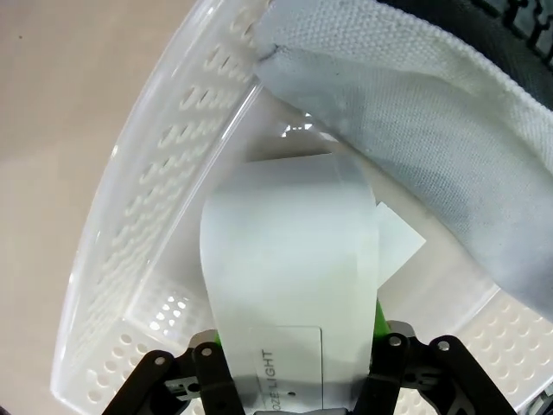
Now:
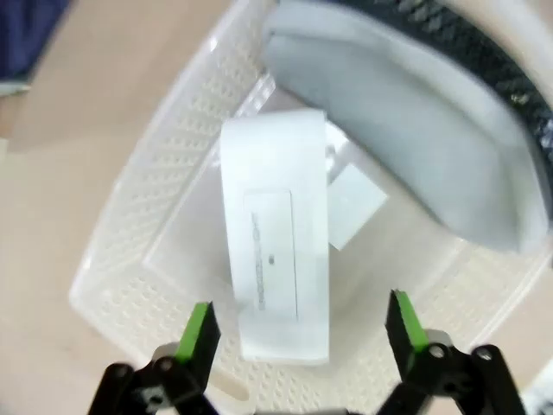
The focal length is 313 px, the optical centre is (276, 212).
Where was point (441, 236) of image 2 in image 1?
[480, 279]
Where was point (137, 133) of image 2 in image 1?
[90, 163]
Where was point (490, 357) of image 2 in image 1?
on the gripper
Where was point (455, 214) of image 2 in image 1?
[508, 277]
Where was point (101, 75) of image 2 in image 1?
[35, 85]
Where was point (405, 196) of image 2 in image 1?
[448, 240]
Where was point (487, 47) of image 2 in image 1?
out of view
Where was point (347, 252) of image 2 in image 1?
hidden
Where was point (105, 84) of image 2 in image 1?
[41, 97]
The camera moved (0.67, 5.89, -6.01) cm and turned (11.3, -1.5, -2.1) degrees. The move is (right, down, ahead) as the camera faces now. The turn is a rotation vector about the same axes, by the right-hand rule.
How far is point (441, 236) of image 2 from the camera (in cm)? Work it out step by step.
Match in image 1: (480, 279)
Lens distortion: too large to triangulate
Depth ~ 20.7 cm
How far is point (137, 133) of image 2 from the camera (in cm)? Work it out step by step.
Match in image 1: (90, 163)
Lens distortion: too large to triangulate
Depth ~ 21.4 cm
